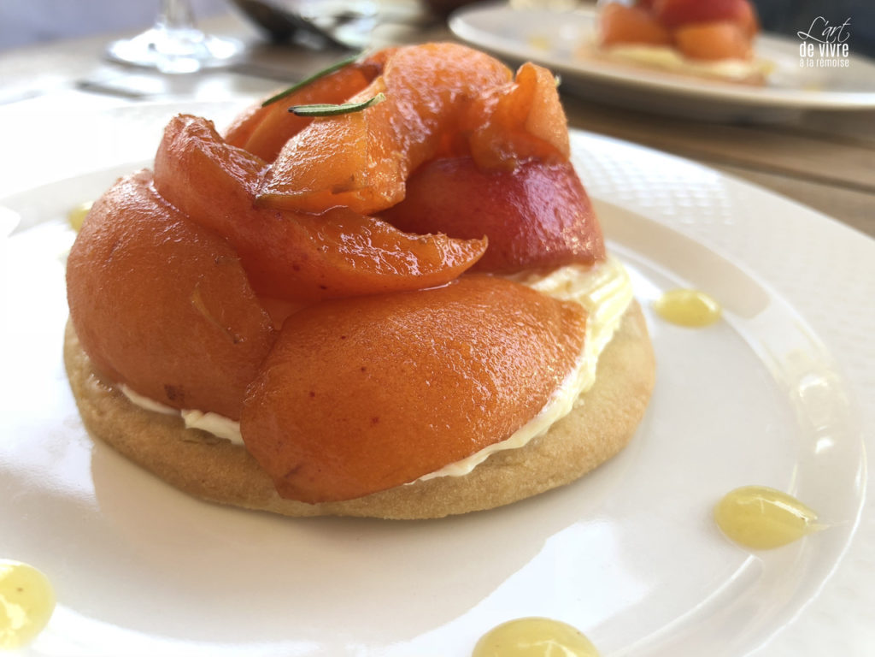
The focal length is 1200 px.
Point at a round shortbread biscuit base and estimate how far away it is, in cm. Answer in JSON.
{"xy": [414, 500], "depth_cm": 16.0}
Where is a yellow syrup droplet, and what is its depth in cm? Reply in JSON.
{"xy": [764, 517], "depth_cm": 16.1}
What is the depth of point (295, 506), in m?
0.158
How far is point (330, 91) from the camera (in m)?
0.183
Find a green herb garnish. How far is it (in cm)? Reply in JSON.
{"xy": [313, 79], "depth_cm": 18.0}
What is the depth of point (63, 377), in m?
0.179
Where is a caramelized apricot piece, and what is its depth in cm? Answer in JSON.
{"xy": [403, 383], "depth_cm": 15.5}
